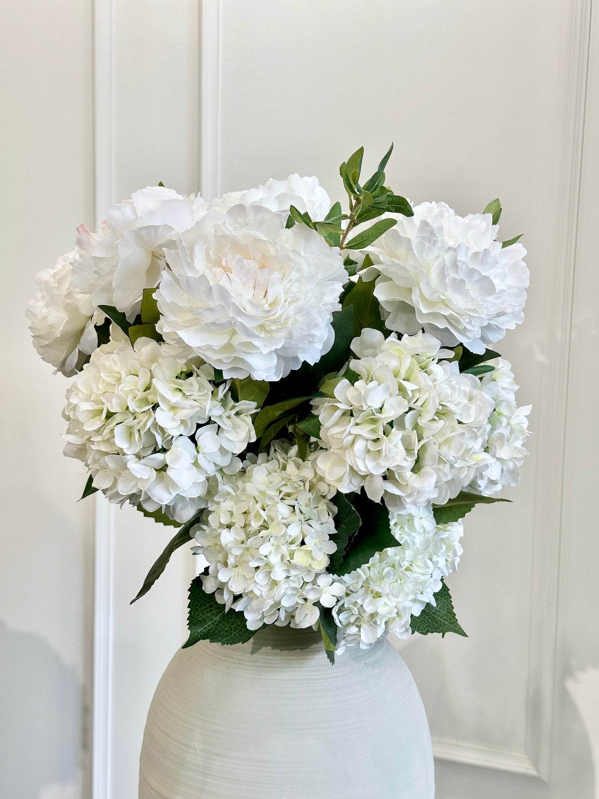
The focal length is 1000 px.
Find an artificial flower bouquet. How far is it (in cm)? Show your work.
Position in the image: (295, 394)
Edge pixels: (84, 226), (459, 537)
Apparent span = √((459 - 84)² + (537 - 226)²) = 487 px
Actual span ≈ 44.3 cm
Distance from the camera = focal length · actual span / apparent span = 1000 · 44.3 / 487 = 91.0 cm
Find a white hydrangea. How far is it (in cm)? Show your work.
Position in the image: (154, 426)
Edge pixels: (76, 380), (236, 470)
Apparent span = √((236 - 76)² + (470 - 380)²) = 184 px
Actual span ≈ 16.2 cm
Distance from the camera = focal length · actual span / apparent span = 1000 · 16.2 / 184 = 88.0 cm
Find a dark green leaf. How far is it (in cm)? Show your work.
Position in the image: (167, 554)
Edge pixels: (132, 604), (200, 511)
Apparent span = √((200 - 132)² + (604 - 511)²) = 115 px
Actual span ≈ 11.7 cm
Distance from the camera = focal length · actual span / apparent span = 1000 · 11.7 / 115 = 101.7 cm
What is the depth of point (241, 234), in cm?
86.5
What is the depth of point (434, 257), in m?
0.887
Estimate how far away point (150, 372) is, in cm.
89.0
